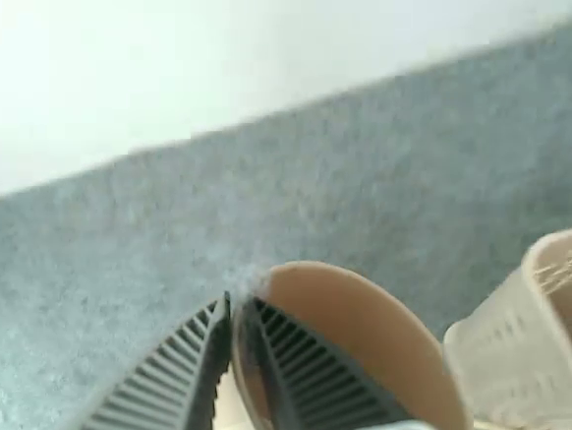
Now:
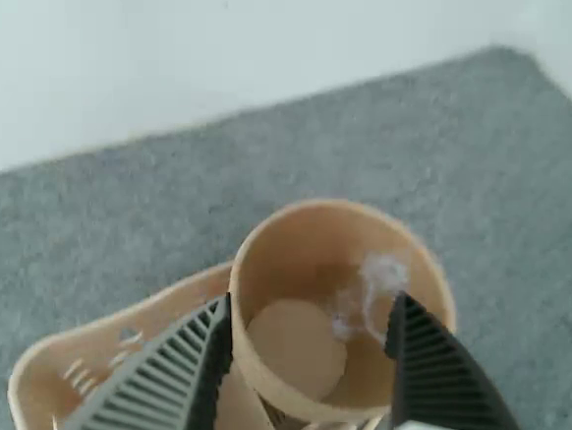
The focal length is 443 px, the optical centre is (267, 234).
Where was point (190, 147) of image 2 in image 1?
[518, 78]
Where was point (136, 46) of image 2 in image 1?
out of view
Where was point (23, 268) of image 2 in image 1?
[366, 189]
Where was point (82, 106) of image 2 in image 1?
[424, 38]
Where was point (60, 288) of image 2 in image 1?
[399, 210]
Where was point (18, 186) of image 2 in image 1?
[354, 116]
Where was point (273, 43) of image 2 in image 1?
out of view
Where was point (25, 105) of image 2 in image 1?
[377, 39]
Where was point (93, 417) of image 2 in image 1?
on the gripper
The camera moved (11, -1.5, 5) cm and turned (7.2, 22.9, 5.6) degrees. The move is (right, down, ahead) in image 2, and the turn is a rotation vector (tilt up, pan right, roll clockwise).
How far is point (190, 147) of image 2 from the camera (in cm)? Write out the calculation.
Match in image 1: (518, 78)
Lens distortion: small
With the camera's turn undone = (518, 78) rotated by (-7.2, -22.9, -5.6) degrees = (303, 141)
Parallax in x = 303 - 190 = 113 px
Pixels from centre = 303 - 267 = 36 px
Depth = (focal length * move right - pixels from centre * move ahead) / parallax = (443 * 11 - 36 * 5) / 113 = (4873 - 180) / 113 = 4693 / 113 = 41.5 cm
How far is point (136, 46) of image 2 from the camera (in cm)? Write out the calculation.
Match in image 1: out of view, so can't triangulate
Depth by eye ~ 34.7 cm
